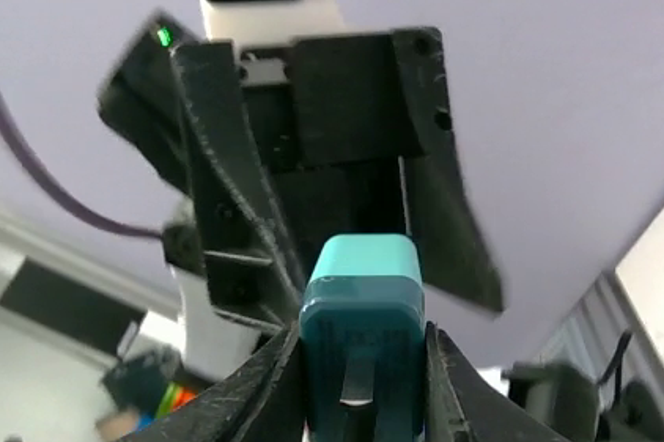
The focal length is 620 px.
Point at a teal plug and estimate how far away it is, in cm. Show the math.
Position in the image: (362, 310)
Edge pixels: (302, 347), (424, 347)
Apparent span = 424 - 302 = 122 px
Physical span ≈ 2.6 cm
Distance from the camera = focal length * physical span / apparent span = 620 * 2.6 / 122 = 13.2 cm
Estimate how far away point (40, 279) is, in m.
0.932
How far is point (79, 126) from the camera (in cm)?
71.4
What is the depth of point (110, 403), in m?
3.133
